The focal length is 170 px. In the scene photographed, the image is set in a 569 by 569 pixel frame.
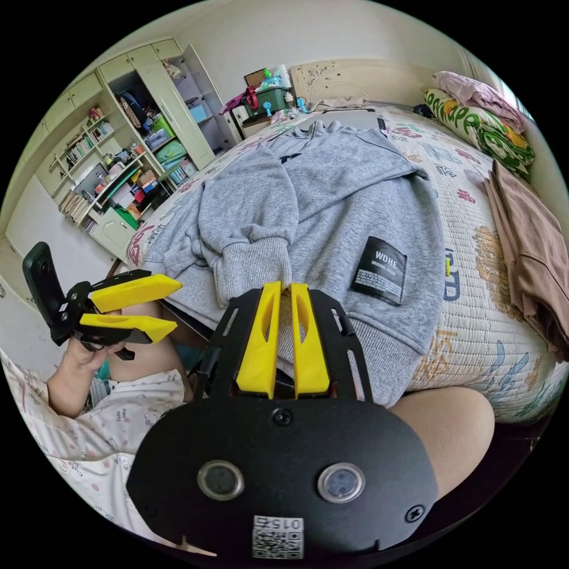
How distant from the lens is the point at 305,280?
0.217 meters

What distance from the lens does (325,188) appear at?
28.2 cm

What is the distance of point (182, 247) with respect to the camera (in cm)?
29.8

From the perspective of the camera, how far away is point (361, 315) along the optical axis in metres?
0.163

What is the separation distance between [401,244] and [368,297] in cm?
11.6

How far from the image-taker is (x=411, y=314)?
151 mm

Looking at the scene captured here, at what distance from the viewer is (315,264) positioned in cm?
22.3

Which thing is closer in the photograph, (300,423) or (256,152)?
(300,423)

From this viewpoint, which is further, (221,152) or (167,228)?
(221,152)

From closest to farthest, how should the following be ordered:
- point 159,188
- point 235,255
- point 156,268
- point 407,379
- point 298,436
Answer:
1. point 298,436
2. point 407,379
3. point 235,255
4. point 156,268
5. point 159,188

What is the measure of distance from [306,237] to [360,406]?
0.764 ft

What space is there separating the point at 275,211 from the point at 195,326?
9.17 inches

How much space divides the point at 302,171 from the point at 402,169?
0.227m

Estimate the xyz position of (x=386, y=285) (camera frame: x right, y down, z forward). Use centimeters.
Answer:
(11.9, -0.6, 17.8)

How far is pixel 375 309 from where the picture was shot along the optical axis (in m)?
0.167

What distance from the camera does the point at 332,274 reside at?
7.67 inches

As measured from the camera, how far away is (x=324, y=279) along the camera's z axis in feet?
0.645

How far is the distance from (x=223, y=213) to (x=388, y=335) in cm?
37.6

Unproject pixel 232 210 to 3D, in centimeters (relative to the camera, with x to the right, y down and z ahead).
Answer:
(-11.8, -17.8, 33.6)

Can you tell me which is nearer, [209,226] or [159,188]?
[209,226]

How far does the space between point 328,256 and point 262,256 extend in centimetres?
8.6

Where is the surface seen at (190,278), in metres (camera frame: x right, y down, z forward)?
(-0.170, -0.021, 0.274)

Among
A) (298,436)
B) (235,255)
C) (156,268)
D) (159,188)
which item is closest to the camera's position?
(298,436)
